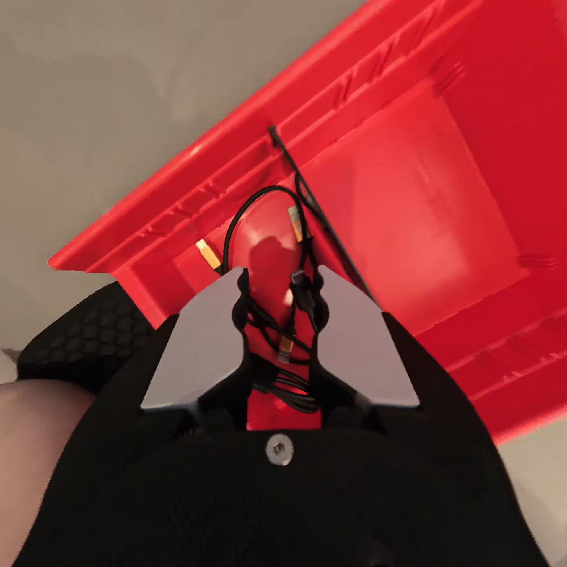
Query: Depth of the surface at (67,25) from the viewer?
a. 96 millimetres b. 193 millimetres c. 136 millimetres
Result: b.
Query: If I drew a straight line from the surface at (502,72) to the surface at (541,203), how long would it be?
a. 89 millimetres b. 59 millimetres
Result: a.
Query: For the surface at (502,72) and the surface at (440,197), whose distance to the camera is larger?
a. the surface at (502,72) b. the surface at (440,197)
Result: b.
